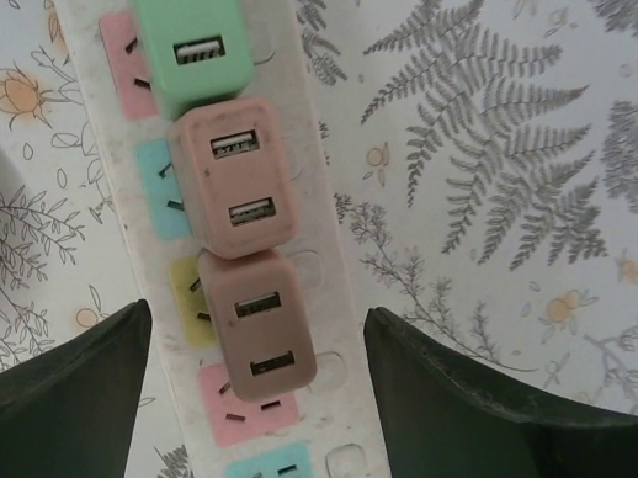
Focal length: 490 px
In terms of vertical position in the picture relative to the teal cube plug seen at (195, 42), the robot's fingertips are further down.
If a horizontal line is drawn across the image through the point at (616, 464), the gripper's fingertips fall above it.
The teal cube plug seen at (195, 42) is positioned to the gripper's left.
